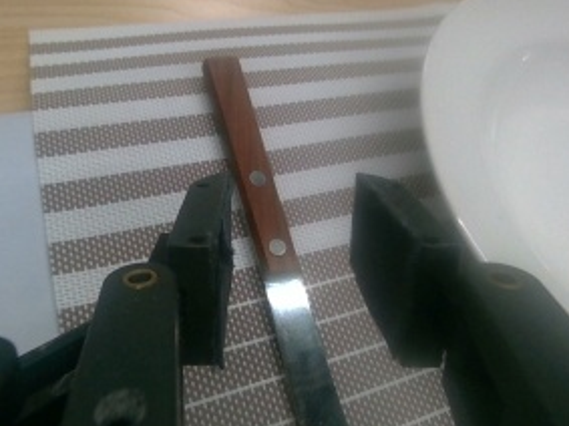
From the image, the width of the knife handle at (x=222, y=67) is estimated at 1.4 cm.
For the striped placemat at (x=129, y=143) versus the white plate at (x=549, y=89), the deeper object is the white plate.
From the lens, the knife handle at (x=222, y=67) is about 18.5 cm away.
